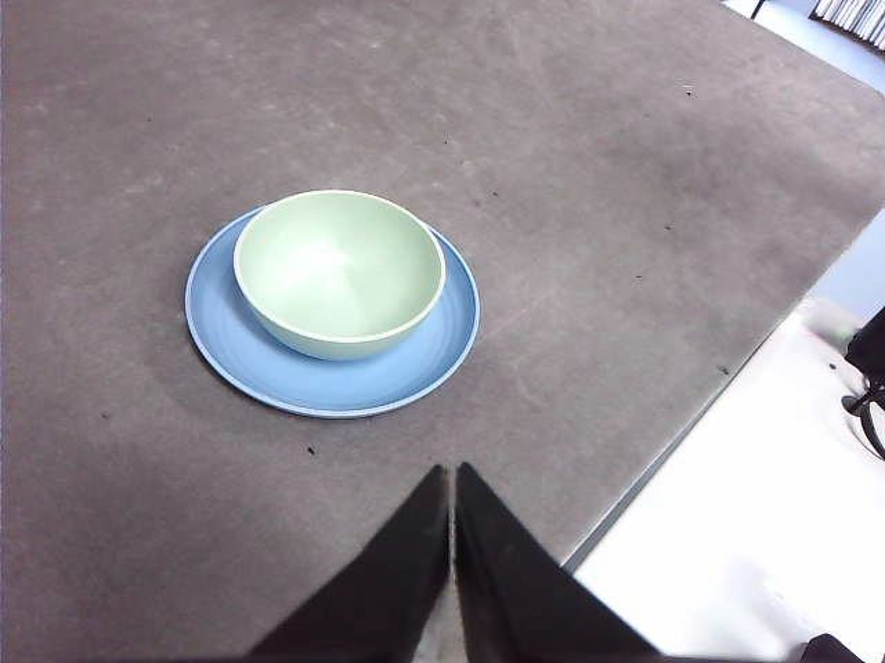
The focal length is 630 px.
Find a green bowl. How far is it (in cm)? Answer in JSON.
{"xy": [339, 270], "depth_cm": 46.6}
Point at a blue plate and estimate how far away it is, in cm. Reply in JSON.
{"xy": [291, 380], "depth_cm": 41.2}
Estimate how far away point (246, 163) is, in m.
0.540
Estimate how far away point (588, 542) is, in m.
0.389
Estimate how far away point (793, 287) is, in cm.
56.6
